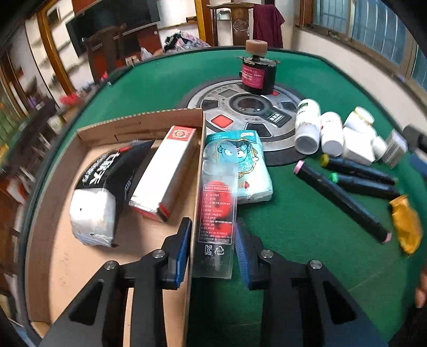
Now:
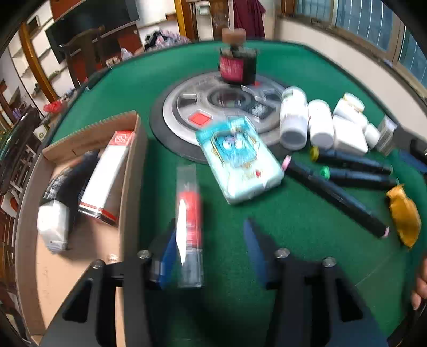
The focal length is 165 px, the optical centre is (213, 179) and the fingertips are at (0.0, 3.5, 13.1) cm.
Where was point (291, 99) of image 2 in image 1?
[306, 110]
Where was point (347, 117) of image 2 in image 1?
[357, 129]
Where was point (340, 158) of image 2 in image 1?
[348, 166]
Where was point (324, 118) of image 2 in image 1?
[335, 128]
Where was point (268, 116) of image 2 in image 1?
[284, 123]
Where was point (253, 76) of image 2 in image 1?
[272, 85]
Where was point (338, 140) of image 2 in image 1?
[347, 149]
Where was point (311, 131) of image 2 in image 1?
[322, 139]
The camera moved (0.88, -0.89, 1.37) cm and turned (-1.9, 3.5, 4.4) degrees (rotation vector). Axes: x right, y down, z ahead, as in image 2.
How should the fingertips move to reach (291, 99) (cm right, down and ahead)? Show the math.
In image 1: (306, 110)
Lens distortion: too large to triangulate
Depth by eye ≈ 15.4 cm
Right of the camera ≈ 8.8 cm
Down from the camera ≈ -9.0 cm
Offset = (right, down, depth) - fingertips = (8.8, -9.0, 15.4) - (0.0, 3.5, 13.1) = (8.8, -12.5, 2.3) cm
Would closing now pinch that exact spot? no
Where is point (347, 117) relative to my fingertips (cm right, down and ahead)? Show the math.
In image 1: (357, 129)
Lens distortion: too large to triangulate
Depth by eye ≈ 15.4 cm
Right of the camera ≈ 18.2 cm
Down from the camera ≈ -8.5 cm
Offset = (right, down, depth) - fingertips = (18.2, -8.5, 15.4) - (0.0, 3.5, 13.1) = (18.2, -12.0, 2.3) cm
Would closing now pinch that exact spot? no
